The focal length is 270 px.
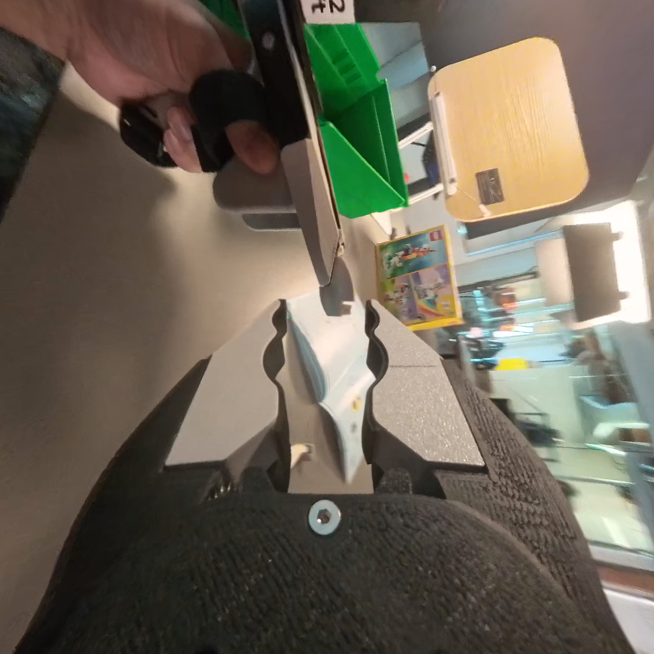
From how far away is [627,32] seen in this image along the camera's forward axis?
107.0 centimetres

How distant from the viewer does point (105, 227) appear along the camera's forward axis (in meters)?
0.17

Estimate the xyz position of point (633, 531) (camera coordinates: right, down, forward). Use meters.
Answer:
(4.663, 3.115, 4.171)

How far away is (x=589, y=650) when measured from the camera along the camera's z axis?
0.04 meters

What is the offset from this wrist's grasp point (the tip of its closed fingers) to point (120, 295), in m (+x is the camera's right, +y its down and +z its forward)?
(-0.127, -0.006, 0.015)

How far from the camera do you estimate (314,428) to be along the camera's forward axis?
31.3 cm

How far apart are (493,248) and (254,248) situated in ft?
18.31

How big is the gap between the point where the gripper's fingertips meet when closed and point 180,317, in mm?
116

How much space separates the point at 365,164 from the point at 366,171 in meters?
0.01

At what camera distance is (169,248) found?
0.656ft

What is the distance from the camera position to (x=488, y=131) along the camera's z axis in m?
0.54

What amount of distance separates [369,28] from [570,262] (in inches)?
107.50

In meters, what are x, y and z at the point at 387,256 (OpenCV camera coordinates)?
(0.126, -0.147, 0.575)

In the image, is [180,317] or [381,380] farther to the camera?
[180,317]

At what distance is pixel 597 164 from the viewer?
156.3 centimetres

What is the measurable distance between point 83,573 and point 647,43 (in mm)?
2057

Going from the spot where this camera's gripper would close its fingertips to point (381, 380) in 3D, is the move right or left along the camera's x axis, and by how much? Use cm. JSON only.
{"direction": "right", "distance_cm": 1.7}

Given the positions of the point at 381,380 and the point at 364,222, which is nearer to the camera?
the point at 381,380

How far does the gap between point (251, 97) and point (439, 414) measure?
148 mm

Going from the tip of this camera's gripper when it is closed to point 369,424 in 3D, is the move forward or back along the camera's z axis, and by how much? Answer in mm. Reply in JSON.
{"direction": "back", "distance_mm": 80}

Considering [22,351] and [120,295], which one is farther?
[120,295]

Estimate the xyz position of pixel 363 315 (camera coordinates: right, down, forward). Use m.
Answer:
(0.060, -0.019, 0.444)

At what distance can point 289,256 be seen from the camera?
1.068 ft

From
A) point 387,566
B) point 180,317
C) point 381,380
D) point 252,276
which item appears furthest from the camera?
point 252,276

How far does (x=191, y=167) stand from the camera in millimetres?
167

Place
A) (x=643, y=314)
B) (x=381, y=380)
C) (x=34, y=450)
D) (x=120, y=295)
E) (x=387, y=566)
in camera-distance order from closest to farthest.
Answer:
(x=387, y=566) → (x=381, y=380) → (x=34, y=450) → (x=120, y=295) → (x=643, y=314)

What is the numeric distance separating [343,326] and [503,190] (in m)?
0.43
